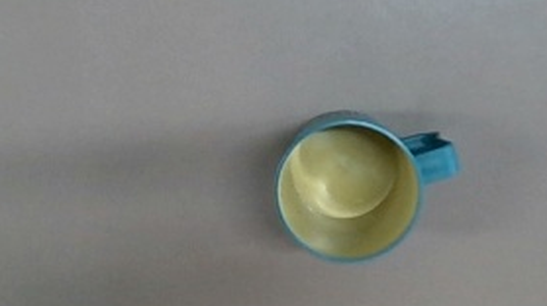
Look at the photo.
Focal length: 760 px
200 millimeters of clearance, enough for the cup?
Yes
